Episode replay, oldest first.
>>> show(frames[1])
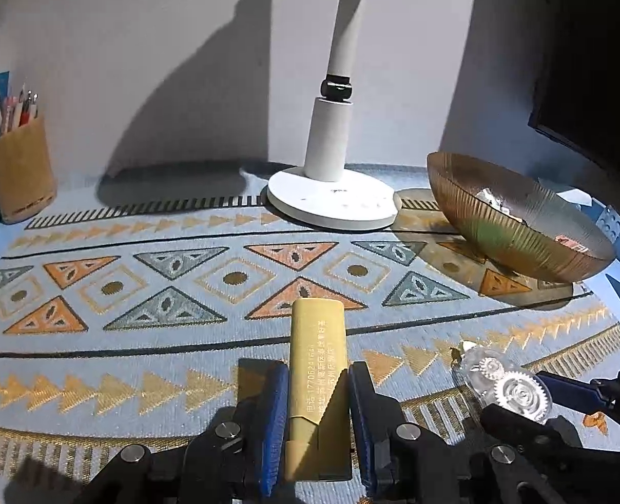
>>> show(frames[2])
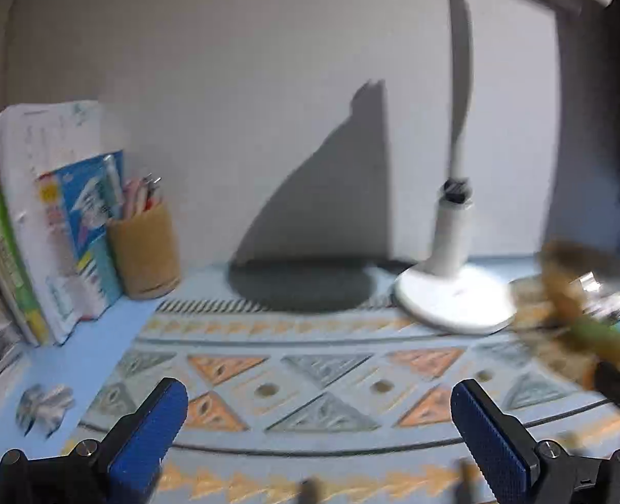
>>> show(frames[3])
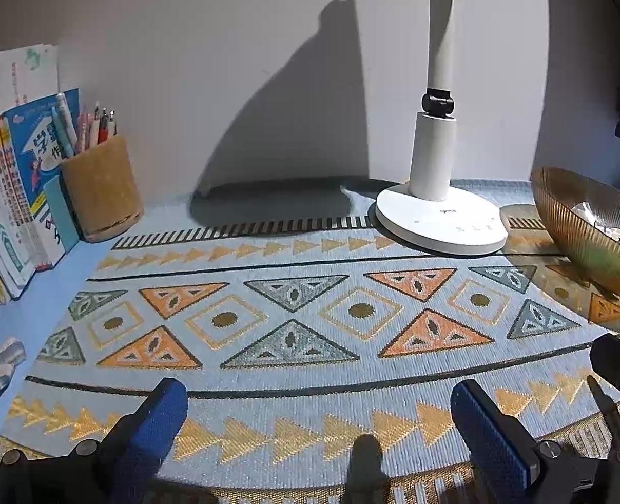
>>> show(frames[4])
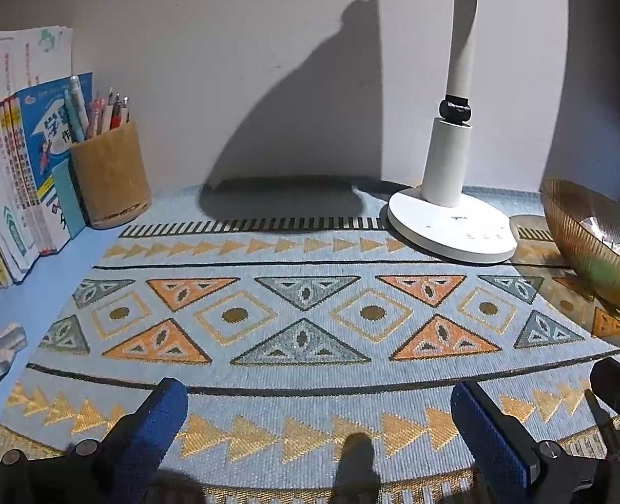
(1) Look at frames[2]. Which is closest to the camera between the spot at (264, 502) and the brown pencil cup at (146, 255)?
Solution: The spot at (264, 502).
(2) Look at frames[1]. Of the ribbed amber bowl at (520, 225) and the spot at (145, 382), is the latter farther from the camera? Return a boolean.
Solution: False
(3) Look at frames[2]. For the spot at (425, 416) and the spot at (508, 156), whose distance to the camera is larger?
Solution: The spot at (508, 156).
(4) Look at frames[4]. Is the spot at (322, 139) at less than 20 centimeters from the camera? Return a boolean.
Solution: False
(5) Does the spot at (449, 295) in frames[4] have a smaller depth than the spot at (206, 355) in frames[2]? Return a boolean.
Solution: True
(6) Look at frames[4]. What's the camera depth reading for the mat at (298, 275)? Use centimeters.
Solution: About 25.8 centimeters.
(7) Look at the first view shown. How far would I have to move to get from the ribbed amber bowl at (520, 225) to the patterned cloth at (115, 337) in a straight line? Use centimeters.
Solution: About 31.5 centimeters.
